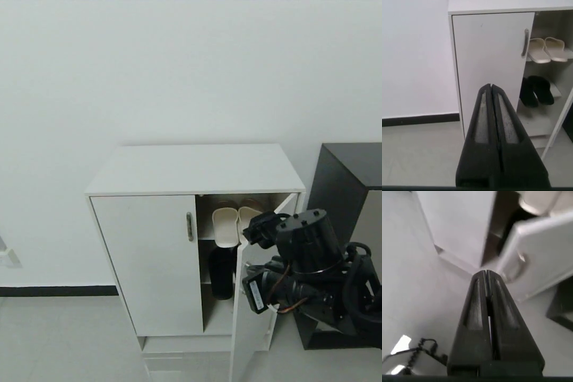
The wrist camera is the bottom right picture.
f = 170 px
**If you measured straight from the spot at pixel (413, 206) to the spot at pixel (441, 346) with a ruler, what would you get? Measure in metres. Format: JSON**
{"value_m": 0.760}

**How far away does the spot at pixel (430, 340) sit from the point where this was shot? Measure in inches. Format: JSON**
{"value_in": 30.4}

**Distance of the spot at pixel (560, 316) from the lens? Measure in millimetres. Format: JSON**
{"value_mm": 755}

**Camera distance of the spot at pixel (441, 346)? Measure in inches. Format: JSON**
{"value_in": 29.8}

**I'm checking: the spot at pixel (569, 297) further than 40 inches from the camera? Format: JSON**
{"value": false}

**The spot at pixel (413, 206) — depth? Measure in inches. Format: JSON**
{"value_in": 37.1}

